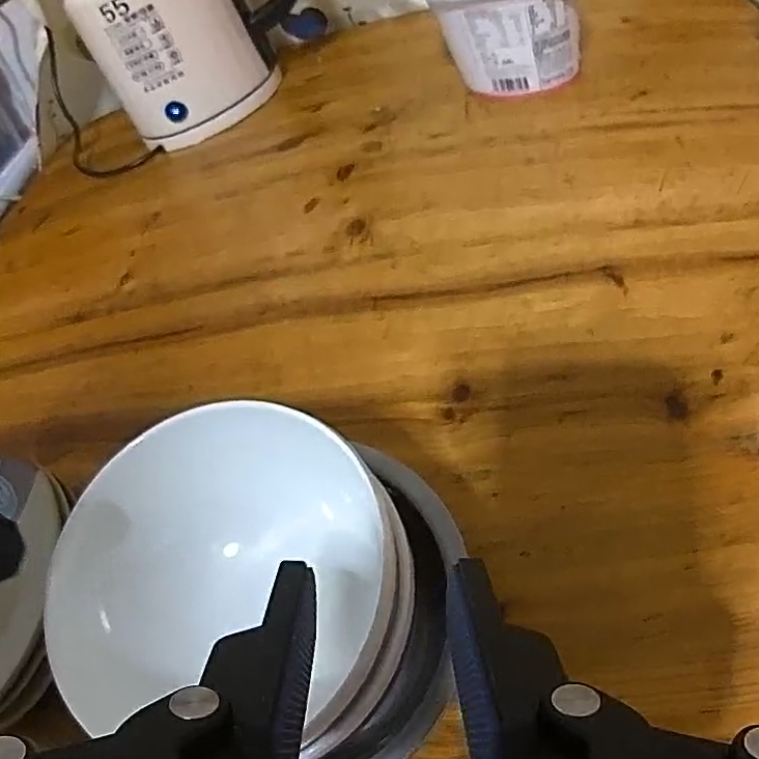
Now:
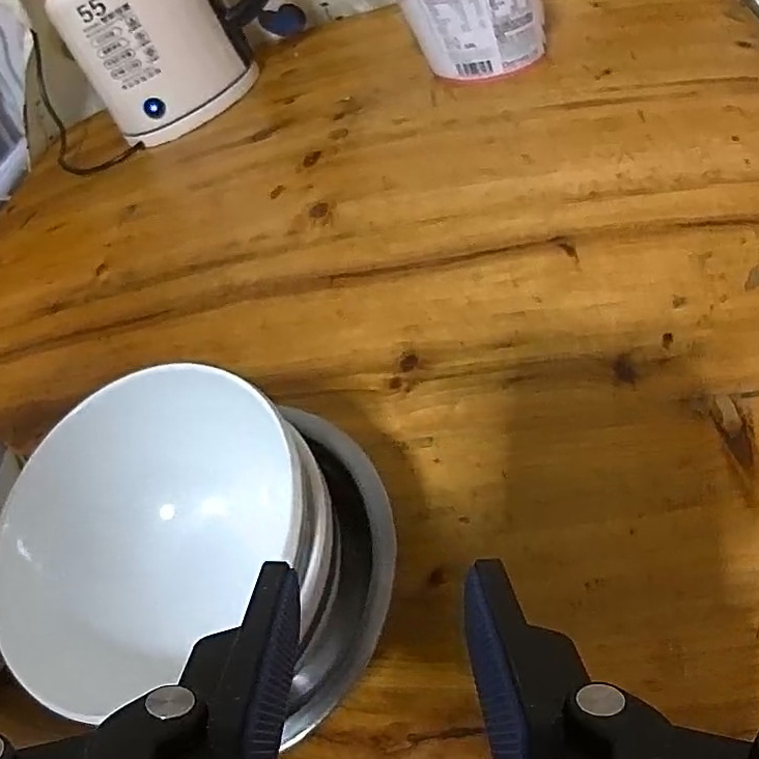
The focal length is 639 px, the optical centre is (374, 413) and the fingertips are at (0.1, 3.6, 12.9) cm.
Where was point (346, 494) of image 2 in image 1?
[416, 535]
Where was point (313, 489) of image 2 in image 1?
[395, 535]
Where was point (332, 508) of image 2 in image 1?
[405, 552]
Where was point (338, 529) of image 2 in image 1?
[413, 573]
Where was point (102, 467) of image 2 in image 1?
[156, 505]
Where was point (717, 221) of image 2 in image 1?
out of view
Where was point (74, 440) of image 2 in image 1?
[125, 477]
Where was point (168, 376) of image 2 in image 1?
[235, 413]
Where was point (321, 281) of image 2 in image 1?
[364, 302]
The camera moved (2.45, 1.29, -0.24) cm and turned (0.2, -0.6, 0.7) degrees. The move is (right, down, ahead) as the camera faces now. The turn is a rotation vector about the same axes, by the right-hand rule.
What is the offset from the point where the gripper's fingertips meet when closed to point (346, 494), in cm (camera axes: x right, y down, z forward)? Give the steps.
Same point in image 1: (416, 535)
Lens distortion: small
Without the rotation = (416, 535) rotated by (-0.2, 0.6, -0.7) degrees = (424, 537)
Disparity in x = 424 - 346 = 78 px
Pixels from centre = 424 - 374 = 50 px
Depth = (focal length * move right - pixels from centre * move ahead) / disparity = (639 * 2.45 - 50 * (-0.24)) / 78 = (1565.55 - (-12)) / 78 = 1577.55 / 78 = 20.2 cm
Right of the camera = (x - centre x) * depth / focal length = (346 - 374) * 20.2 / 639 = -0.9 cm
Down from the camera = (y - centre y) * depth / focal length = (494 - 413) * 20.2 / 639 = 2.6 cm
Offset = (right, down, depth) - fingertips = (-0.9, 2.6, 20.2) - (0.1, 3.6, 12.9) = (-1.0, -1.0, 7.3) cm
Between the fingers? no
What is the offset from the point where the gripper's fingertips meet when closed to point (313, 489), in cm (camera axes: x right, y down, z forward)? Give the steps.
Same point in image 1: (395, 535)
Lens distortion: small
Without the rotation = (395, 535) rotated by (-0.2, 0.6, -0.7) degrees = (403, 537)
Disparity in x = 403 - 313 = 90 px
Pixels from centre = 403 - 374 = 29 px
Depth = (focal length * move right - pixels from centre * move ahead) / disparity = (639 * 2.45 - 29 * (-0.24)) / 90 = (1565.55 - (-6.96)) / 90 = 1572.51 / 90 = 17.5 cm
Right of the camera = (x - centre x) * depth / focal length = (313 - 374) * 17.5 / 639 = -1.7 cm
Down from the camera = (y - centre y) * depth / focal length = (489 - 413) * 17.5 / 639 = 2.1 cm
Offset = (right, down, depth) - fingertips = (-1.7, 2.1, 17.5) - (0.1, 3.6, 12.9) = (-1.8, -1.5, 4.6) cm
Between the fingers? no
